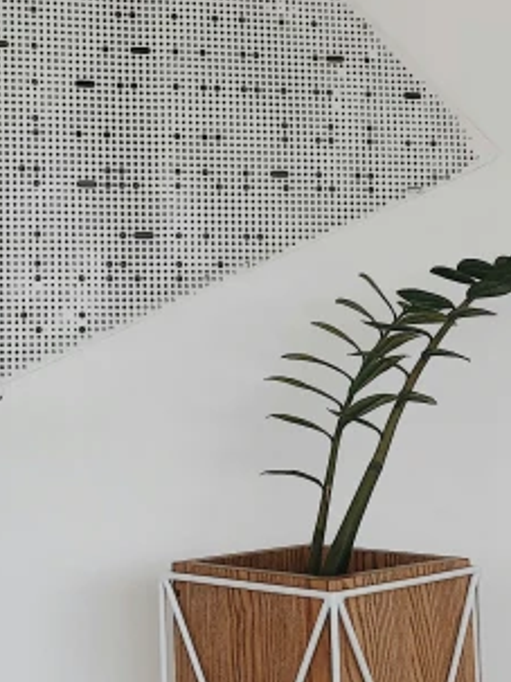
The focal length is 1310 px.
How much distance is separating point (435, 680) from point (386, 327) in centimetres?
38

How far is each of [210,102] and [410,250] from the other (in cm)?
34

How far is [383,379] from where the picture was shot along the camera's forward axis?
1796mm

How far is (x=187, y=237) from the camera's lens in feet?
5.77

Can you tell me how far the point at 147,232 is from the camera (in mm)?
1743

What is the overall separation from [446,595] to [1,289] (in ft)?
2.20

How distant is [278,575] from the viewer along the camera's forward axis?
1.39 metres

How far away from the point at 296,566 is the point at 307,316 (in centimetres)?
36

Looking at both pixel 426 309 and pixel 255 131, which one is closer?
pixel 426 309

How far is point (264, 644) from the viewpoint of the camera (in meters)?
1.39

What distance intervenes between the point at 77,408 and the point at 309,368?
12.3 inches

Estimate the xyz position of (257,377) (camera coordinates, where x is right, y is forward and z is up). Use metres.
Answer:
(0.00, 1.76, -0.05)

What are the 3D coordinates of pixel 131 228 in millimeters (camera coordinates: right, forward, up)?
(-165, 1738, 150)

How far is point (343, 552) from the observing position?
1466 mm

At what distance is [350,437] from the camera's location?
1787 millimetres

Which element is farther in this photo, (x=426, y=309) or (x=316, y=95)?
(x=316, y=95)

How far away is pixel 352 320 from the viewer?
1.80m

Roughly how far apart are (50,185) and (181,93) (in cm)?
22

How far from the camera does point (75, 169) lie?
1724 mm

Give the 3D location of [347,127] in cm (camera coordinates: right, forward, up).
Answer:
(13, 183, 30)
